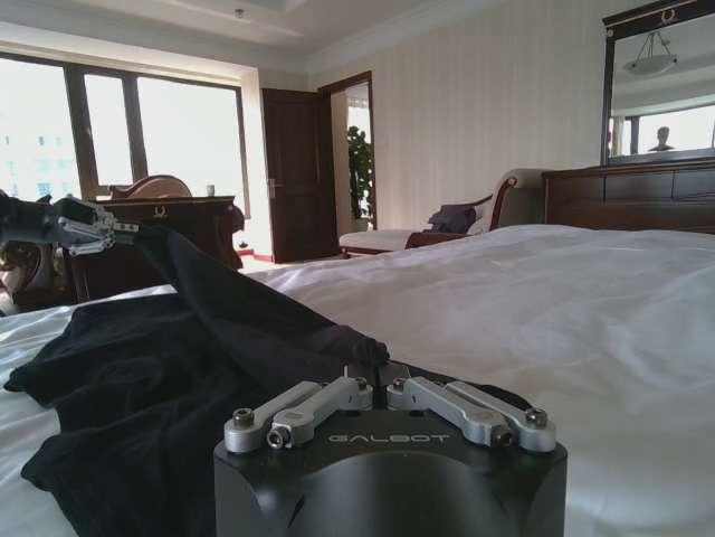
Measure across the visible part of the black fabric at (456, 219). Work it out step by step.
Actual size ≈ 38.4 cm
Edge pixels: (429, 219), (475, 219)
Size in pixels = 475 - 429 = 46 px
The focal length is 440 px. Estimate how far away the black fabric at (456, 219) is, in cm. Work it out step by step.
Depth = focal length × actual size / size in pixels = 440 × 38.4 / 46 = 367.3 cm
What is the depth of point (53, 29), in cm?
371.8
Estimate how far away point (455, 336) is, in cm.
47.4
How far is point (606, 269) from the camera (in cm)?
72.1
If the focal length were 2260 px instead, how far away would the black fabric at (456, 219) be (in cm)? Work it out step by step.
Depth = focal length × actual size / size in pixels = 2260 × 38.4 / 46 = 1886.6 cm
